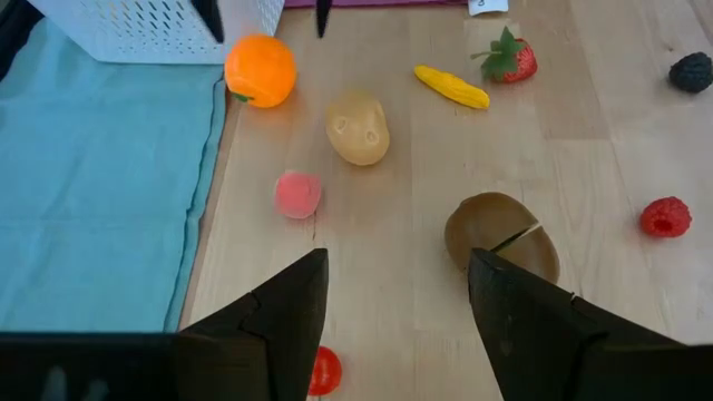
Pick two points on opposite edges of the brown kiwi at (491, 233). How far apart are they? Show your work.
Actual size ≈ 5.3 cm
Opposite edges: (445, 229), (550, 240)
Size in the image = √((550 - 445)² + (240 - 229)²) = 106 px
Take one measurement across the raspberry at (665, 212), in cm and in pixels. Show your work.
Actual size ≈ 2.4 cm
Opposite edges: (665, 197), (665, 237)
Size in the image = 237 - 197 = 40 px
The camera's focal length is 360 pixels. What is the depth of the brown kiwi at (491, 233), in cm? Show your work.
Distance from the camera = focal length × actual size / size in the image = 360 × 5.3 / 106 = 18.0 cm
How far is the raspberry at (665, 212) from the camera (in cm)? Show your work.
Distance from the camera = focal length × actual size / size in the image = 360 × 2.4 / 40 = 21.6 cm
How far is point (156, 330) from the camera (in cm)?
21.8
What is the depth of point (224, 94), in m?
0.30
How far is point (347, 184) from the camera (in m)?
0.25
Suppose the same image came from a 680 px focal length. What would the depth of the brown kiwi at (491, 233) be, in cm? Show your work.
Distance from the camera = focal length × actual size / size in the image = 680 × 5.3 / 106 = 34.0 cm
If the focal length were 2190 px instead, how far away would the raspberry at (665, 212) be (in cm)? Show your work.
Distance from the camera = focal length × actual size / size in the image = 2190 × 2.4 / 40 = 131.4 cm
